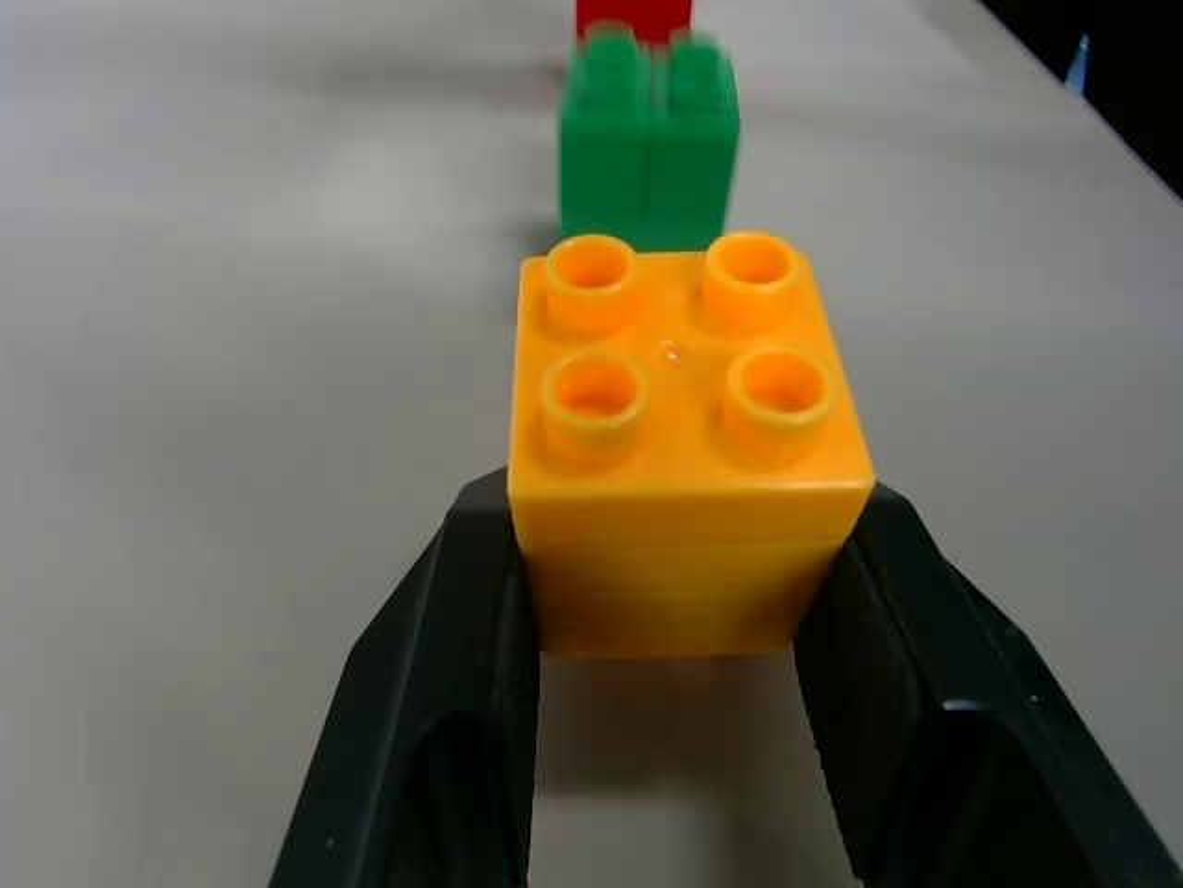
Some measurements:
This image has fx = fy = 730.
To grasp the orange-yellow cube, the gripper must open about 3.3 centimetres.
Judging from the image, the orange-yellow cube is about 4.7 centimetres long.
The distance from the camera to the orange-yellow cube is 6.6 centimetres.
